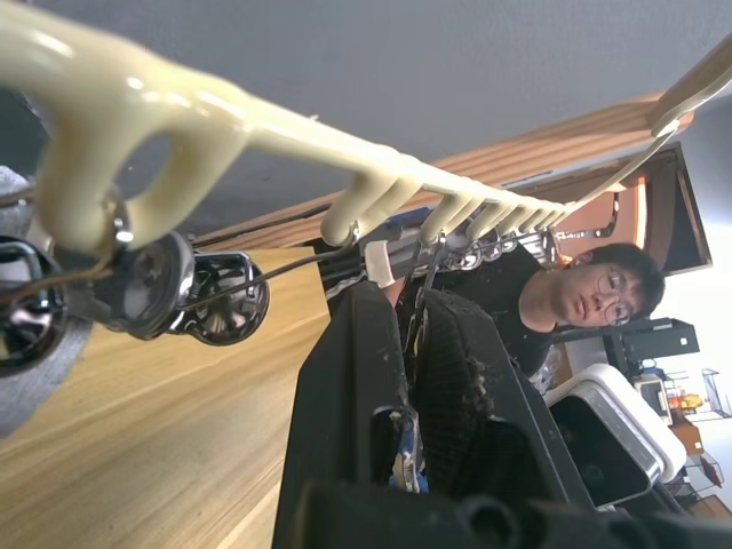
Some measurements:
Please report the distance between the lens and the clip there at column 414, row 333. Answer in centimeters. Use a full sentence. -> Relative to the camera, the clip there at column 414, row 333 sits at a depth of 9.1 cm.
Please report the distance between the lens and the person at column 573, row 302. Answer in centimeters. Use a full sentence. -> Relative to the camera, the person at column 573, row 302 sits at a depth of 93.6 cm.
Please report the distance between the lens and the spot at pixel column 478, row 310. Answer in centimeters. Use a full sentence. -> Relative to the camera, the spot at pixel column 478, row 310 sits at a depth of 8.3 cm.
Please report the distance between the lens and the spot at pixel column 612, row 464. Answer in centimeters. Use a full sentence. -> Relative to the camera, the spot at pixel column 612, row 464 sits at a depth of 14.7 cm.
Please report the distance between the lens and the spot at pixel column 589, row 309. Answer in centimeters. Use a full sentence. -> Relative to the camera, the spot at pixel column 589, row 309 sits at a depth of 93.2 cm.
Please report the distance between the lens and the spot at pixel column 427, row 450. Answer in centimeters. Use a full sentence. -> Relative to the camera, the spot at pixel column 427, row 450 sits at a depth of 7.5 cm.
